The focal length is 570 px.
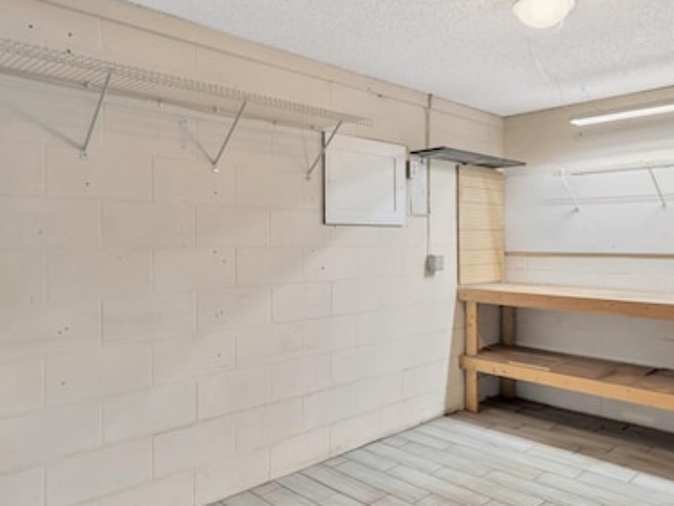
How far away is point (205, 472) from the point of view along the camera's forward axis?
9.53 feet

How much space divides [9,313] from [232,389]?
108cm

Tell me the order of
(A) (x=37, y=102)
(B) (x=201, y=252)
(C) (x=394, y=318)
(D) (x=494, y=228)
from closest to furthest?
(A) (x=37, y=102)
(B) (x=201, y=252)
(C) (x=394, y=318)
(D) (x=494, y=228)

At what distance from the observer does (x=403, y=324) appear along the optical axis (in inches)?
154

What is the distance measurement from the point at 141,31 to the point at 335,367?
2.08 m

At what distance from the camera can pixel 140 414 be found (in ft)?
8.84

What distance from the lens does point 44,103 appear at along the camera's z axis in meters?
2.44

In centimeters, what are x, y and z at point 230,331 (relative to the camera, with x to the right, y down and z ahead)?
(-53, 40, 298)

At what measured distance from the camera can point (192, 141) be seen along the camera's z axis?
9.31 ft

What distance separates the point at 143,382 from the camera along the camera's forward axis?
270 cm

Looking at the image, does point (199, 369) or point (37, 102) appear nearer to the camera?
point (37, 102)

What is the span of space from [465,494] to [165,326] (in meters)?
1.72

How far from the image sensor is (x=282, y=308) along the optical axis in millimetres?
3206

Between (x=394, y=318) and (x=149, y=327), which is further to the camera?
(x=394, y=318)

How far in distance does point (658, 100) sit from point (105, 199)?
3508 mm

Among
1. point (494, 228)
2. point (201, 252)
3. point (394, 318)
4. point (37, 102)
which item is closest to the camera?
point (37, 102)

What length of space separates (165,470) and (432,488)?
134 cm

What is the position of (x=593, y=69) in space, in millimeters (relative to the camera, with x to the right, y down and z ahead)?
(1588, -1134, 3342)

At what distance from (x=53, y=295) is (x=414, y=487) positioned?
78.0 inches

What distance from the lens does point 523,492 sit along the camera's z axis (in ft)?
9.41

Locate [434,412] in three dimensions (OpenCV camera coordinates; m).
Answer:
(0.72, 1.17, 4.11)

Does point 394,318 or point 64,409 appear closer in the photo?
point 64,409

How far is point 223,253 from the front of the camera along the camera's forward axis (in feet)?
9.67
